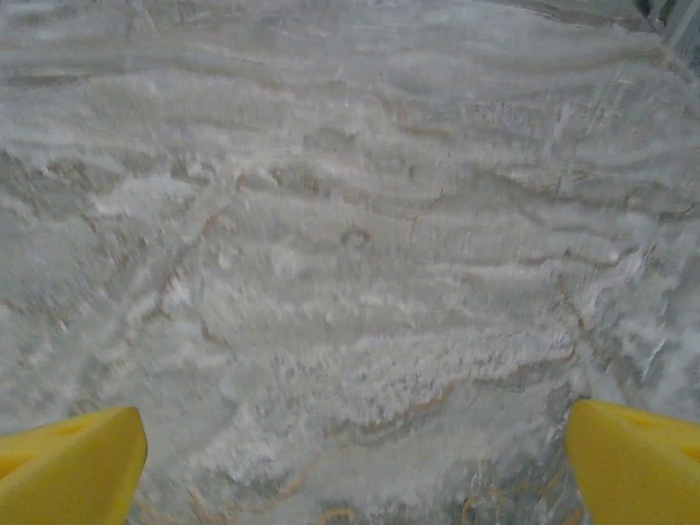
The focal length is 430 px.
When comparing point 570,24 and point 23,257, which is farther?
point 570,24

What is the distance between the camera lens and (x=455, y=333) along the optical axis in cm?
18.2

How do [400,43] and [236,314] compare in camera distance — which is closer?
[236,314]

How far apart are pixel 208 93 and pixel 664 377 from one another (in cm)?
29.7

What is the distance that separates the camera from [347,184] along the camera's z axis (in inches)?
9.23

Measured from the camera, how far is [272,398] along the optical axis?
16.8 centimetres

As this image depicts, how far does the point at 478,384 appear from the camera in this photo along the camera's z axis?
169mm

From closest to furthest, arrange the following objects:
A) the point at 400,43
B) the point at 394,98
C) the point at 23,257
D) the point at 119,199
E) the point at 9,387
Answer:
1. the point at 9,387
2. the point at 23,257
3. the point at 119,199
4. the point at 394,98
5. the point at 400,43

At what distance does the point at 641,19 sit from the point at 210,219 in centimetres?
36.4

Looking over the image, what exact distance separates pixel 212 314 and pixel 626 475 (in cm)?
16.0

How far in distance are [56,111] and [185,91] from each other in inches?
3.29

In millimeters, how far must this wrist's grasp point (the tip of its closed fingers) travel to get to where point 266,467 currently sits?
78

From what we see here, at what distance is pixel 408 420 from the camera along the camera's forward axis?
0.16 metres

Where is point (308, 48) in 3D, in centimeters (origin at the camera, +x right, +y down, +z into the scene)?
(-3.2, -16.0, 31.6)

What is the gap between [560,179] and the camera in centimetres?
23.4

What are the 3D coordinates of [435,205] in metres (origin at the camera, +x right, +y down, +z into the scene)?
(0.044, -0.030, 0.224)

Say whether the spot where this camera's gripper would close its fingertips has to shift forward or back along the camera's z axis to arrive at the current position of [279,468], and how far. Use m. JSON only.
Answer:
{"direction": "forward", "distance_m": 0.060}

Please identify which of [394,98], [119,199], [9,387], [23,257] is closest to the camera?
[9,387]

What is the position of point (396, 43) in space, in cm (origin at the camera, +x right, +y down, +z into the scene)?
(3.4, -16.5, 31.9)

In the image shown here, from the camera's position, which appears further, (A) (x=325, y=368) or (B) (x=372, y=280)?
(B) (x=372, y=280)

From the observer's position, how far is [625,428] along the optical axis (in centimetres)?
7.6

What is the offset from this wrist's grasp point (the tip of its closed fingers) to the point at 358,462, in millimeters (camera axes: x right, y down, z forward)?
(1, 37, 61)

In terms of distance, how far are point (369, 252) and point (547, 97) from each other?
172 millimetres

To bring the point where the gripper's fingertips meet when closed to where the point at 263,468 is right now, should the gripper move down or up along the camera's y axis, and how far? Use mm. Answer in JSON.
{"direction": "down", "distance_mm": 39}

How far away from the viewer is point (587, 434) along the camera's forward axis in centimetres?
8.7

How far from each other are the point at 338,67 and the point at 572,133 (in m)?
0.16

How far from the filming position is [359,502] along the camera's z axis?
0.15 meters
